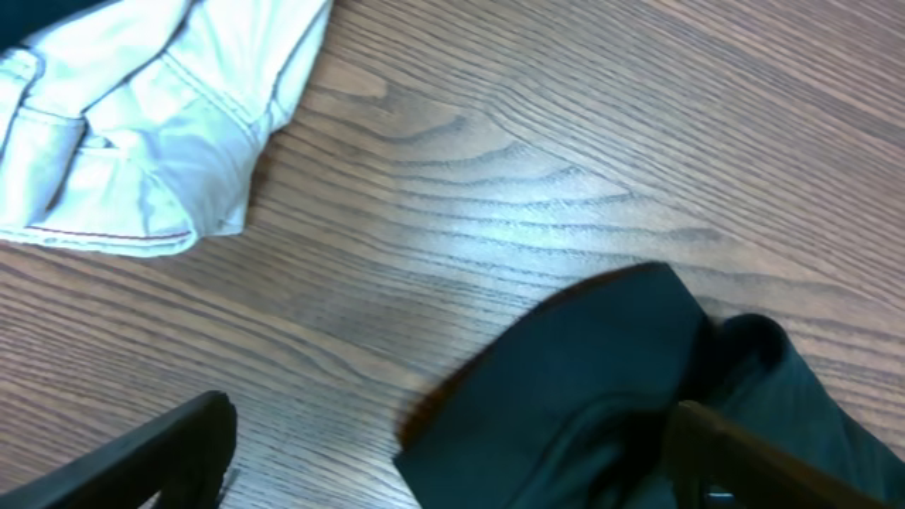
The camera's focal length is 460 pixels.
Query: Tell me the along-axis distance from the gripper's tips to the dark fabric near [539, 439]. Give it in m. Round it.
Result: Around 0.10 metres.
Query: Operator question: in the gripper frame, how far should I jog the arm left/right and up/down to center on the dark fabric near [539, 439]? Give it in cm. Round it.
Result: Right: 4 centimetres and down: 11 centimetres.
